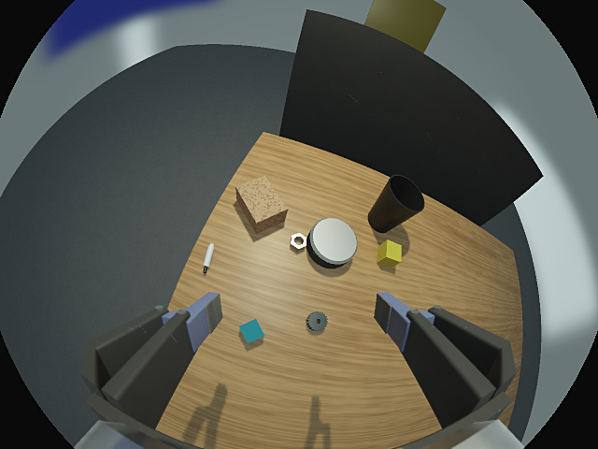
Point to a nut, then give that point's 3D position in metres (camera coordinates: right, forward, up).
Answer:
[300, 238], at (0.002, 0.338, -0.025)

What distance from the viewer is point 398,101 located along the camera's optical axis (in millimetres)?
493

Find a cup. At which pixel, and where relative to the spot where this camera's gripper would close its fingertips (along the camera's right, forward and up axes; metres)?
(391, 207), offset (0.159, 0.199, 0.083)

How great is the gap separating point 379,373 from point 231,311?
0.883ft

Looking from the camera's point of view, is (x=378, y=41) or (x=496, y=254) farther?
(x=496, y=254)

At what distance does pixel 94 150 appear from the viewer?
1026mm

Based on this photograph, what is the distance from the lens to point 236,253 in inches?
12.12

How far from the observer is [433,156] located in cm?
61.1

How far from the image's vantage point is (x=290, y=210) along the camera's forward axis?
36.8 centimetres

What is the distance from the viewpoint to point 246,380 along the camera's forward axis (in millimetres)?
215

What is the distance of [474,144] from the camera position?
19.20 inches

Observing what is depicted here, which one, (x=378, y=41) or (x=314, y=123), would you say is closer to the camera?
(x=378, y=41)

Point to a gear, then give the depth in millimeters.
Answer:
[320,321], 268 millimeters

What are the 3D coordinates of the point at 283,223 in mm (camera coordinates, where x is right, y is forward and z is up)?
(-28, 353, 3)

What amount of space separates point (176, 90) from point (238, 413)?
2.72m

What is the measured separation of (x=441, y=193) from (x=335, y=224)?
28.73 inches

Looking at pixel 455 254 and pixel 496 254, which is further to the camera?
pixel 496 254

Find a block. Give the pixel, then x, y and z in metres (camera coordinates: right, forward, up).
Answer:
(251, 330), at (-0.063, 0.233, -0.142)

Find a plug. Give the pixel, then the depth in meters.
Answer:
(208, 257), 0.284 meters

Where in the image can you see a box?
[261,204]

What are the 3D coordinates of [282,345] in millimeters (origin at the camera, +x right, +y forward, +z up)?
(-24, 253, -178)

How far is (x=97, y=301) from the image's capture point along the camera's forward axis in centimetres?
60.2

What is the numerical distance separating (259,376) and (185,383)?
0.12 m
